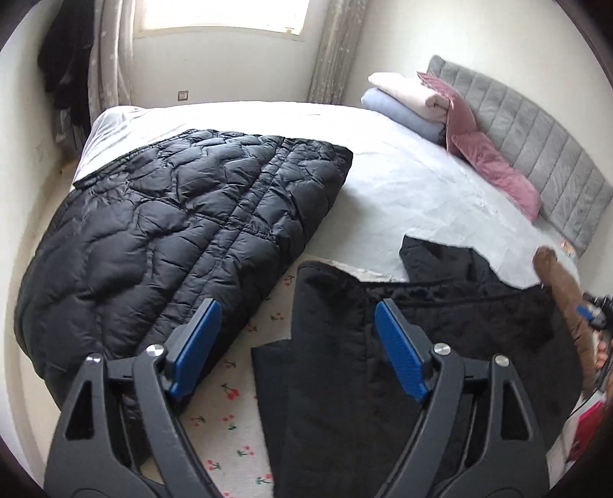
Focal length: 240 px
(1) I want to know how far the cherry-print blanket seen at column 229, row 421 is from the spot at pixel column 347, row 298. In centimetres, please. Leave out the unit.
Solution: 17.0
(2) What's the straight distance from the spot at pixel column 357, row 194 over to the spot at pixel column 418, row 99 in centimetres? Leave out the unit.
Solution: 110.5
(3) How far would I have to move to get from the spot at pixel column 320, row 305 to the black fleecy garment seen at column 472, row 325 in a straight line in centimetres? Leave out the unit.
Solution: 21.5
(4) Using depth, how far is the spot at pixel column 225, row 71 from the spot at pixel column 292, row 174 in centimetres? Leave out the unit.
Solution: 179.7
